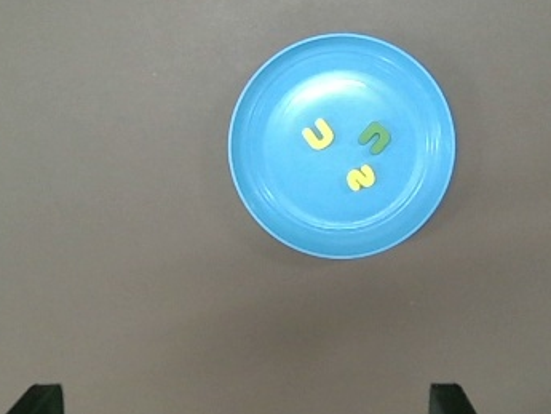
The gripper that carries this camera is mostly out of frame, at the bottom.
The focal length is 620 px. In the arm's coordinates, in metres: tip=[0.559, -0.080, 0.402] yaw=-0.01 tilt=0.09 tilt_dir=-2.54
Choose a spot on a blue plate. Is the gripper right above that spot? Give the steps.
Blue plate: pixel (269, 175)
Spot straight below the gripper: (309, 170)
Error right in the image ~ -0.036 m
Error up in the image ~ -0.003 m
Image right, in the arm's axes = (cos(yaw), sin(yaw)) = (cos(-0.01), sin(-0.01)) = (1.000, -0.010)
Image up, in the arm's axes = (-sin(yaw), cos(yaw)) = (0.010, 1.000)
Move = error right * image right + error up * image up = -0.036 * (1.000, -0.010) + (-0.003) * (0.010, 1.000) = (-0.036, -0.003) m
Goal = tip + move = (0.559, -0.080) + (-0.036, -0.003) = (0.523, -0.083) m
Distance to move = sqrt((-0.036)**2 + (-0.003)**2) = 0.036 m
Lined up (within 0.02 m)? 0.036 >= 0.02, so no
